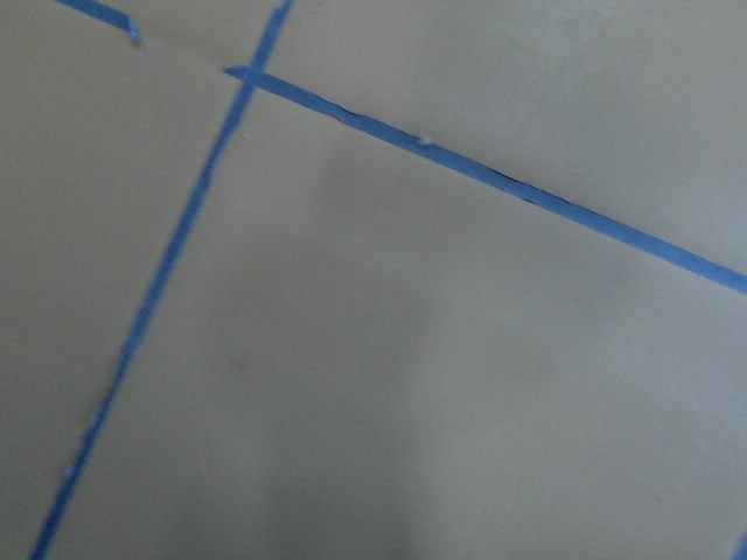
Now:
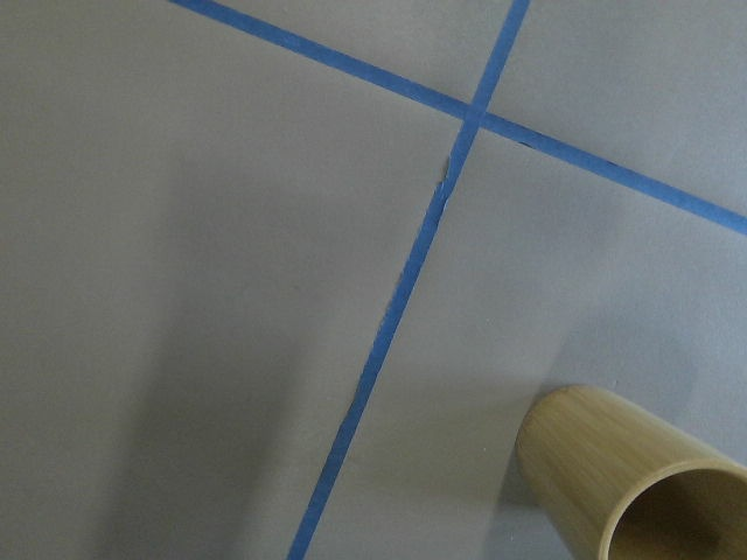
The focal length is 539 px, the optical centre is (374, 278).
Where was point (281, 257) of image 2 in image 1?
[648, 468]
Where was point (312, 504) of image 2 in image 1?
out of view
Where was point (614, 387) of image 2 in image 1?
out of view
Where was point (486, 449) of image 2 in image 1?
out of view
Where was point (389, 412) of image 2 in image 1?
out of view
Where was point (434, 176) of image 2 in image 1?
out of view
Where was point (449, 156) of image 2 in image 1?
out of view
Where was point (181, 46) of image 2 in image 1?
[557, 254]
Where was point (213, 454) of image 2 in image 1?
out of view
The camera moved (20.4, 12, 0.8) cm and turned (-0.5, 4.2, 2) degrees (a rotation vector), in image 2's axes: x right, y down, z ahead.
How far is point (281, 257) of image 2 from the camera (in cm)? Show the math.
In image 1: (648, 468)
Lens distortion: small
Without the rotation = (648, 468) rotated by (0.5, -4.2, -2) degrees = (605, 448)
Shift in x = 605 - 281 = 324 px
Pixels from centre = 605 - 374 = 231 px
Depth = (focal length * move right - pixels from centre * move ahead) / shift = (539 * 20.4 - 231 * 0.8) / 324 = (10995.6 - 184.8) / 324 = 10810.8 / 324 = 33.4 cm
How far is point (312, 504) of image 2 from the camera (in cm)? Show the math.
In image 1: out of view, so can't triangulate
Depth by eye ≈ 34.0 cm
